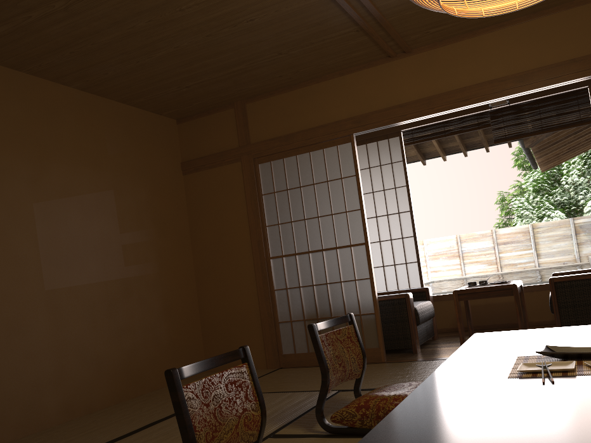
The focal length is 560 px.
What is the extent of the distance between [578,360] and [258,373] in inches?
131

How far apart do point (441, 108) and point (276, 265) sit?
4.91 m

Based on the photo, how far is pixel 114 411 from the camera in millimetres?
4048

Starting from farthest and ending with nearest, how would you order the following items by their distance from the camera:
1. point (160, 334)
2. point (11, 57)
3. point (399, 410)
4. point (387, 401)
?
point (160, 334) > point (11, 57) > point (387, 401) > point (399, 410)

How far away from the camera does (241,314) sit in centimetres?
523

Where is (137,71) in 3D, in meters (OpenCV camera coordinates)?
(-1.20, -1.14, 4.34)

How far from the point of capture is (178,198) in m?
5.46

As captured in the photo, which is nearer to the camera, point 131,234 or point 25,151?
point 25,151

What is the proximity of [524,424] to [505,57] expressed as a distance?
11.7 feet

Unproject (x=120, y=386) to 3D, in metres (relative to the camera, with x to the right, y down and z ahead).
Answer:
(-1.37, 1.30, 4.40)

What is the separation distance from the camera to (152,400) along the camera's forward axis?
14.1 feet

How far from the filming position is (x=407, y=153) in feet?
25.7

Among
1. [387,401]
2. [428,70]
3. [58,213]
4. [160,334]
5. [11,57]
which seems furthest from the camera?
[160,334]

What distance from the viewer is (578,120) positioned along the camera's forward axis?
5617 millimetres

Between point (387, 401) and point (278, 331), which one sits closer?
point (387, 401)

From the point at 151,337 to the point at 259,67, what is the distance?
2.43 m

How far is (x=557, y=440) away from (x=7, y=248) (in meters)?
3.55

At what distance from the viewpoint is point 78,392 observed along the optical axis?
404cm

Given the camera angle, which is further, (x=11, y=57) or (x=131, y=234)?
(x=131, y=234)

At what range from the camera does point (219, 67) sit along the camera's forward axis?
14.6 ft

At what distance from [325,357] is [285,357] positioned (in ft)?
7.57

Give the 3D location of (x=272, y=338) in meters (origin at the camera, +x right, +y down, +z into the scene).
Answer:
(-0.21, 1.06, 5.07)

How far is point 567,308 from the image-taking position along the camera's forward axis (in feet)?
14.2
